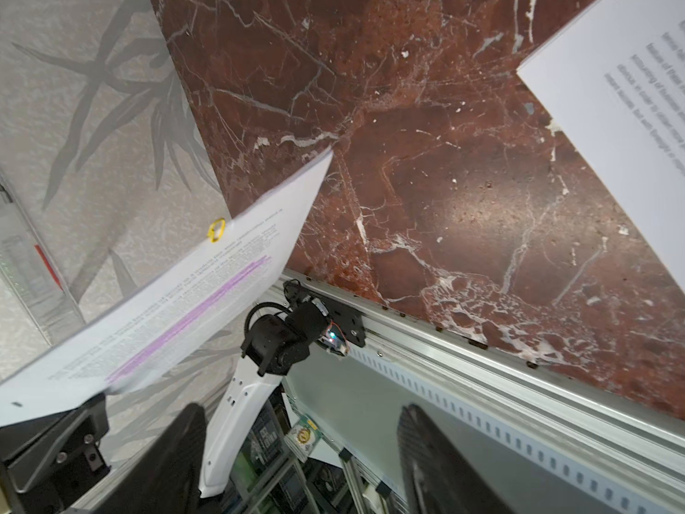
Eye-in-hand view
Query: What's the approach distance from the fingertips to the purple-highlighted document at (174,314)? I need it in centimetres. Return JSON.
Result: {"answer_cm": 7.7}
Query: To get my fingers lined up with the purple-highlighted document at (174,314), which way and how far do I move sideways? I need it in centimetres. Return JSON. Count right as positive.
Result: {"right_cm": -7.2}
